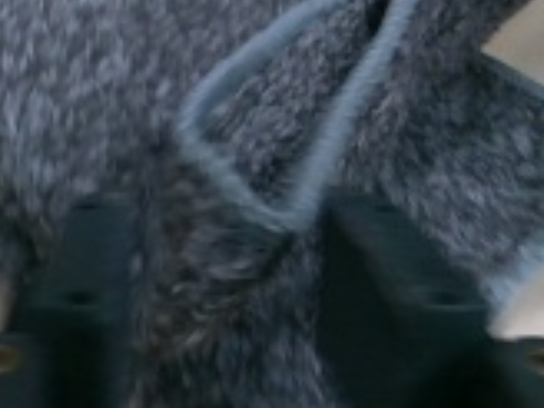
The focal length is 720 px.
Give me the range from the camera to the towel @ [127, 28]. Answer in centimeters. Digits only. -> 15.9
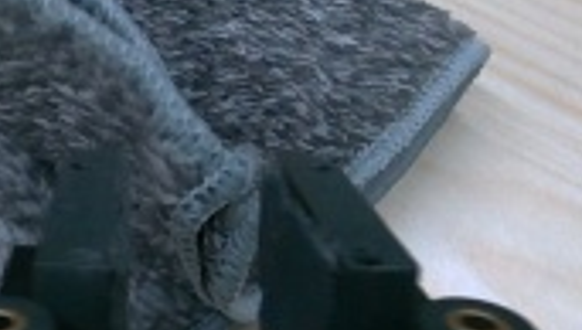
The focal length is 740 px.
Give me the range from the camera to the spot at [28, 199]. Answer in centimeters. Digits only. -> 15.6
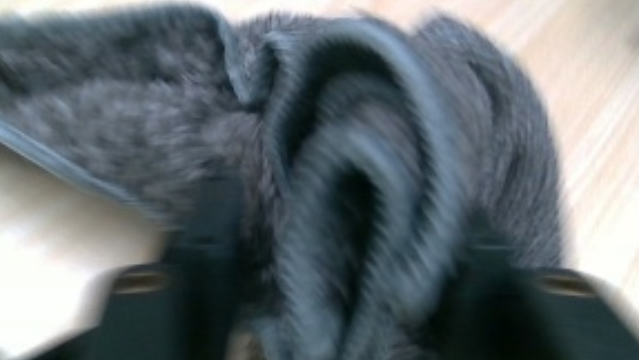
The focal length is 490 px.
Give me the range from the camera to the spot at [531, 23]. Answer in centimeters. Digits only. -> 24.8
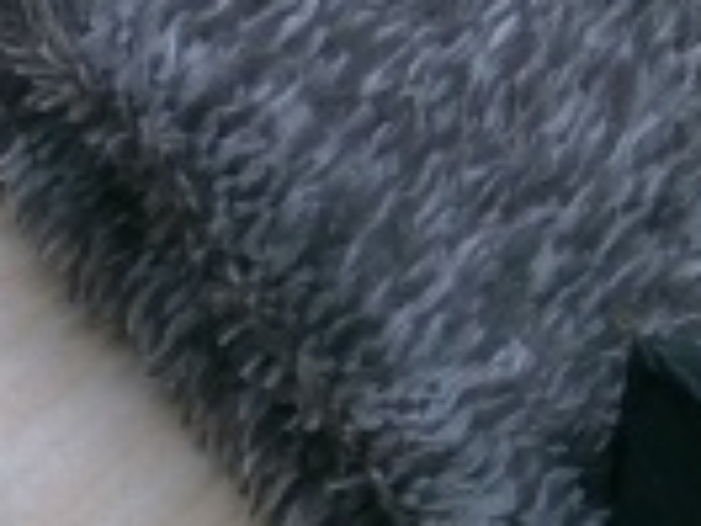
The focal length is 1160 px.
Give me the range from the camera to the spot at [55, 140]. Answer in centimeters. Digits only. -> 9.9
